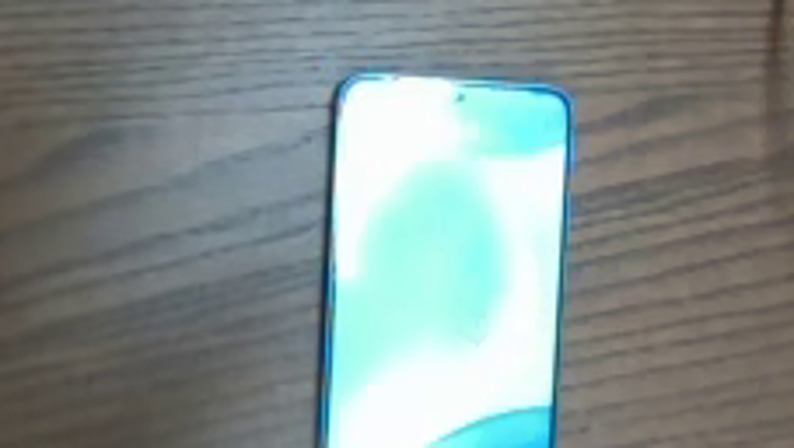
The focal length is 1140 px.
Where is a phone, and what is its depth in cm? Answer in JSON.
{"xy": [456, 148], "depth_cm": 35.3}
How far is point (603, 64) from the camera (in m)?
0.369
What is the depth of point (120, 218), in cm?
34.7
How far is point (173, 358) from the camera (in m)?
0.351
